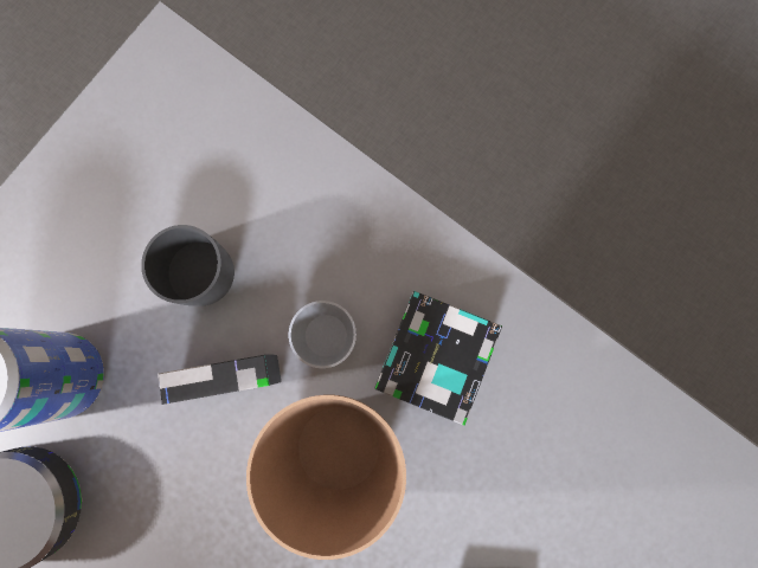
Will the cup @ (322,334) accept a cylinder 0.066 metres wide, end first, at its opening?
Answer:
No
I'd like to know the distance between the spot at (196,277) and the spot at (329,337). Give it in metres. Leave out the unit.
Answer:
0.115
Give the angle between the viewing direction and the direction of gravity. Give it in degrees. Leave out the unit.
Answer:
7
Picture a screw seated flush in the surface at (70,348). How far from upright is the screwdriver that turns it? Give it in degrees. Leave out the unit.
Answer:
90
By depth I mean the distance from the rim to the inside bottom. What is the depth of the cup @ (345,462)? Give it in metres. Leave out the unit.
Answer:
0.111
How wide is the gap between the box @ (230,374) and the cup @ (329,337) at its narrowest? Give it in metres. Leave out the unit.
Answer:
0.016
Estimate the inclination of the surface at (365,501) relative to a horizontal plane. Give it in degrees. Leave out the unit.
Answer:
81
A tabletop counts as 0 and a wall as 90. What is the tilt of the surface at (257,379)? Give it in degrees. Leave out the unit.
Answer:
1
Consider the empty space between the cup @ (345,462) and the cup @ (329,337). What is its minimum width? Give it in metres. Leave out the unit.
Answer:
0.022
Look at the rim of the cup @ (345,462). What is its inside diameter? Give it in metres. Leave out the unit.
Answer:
0.089
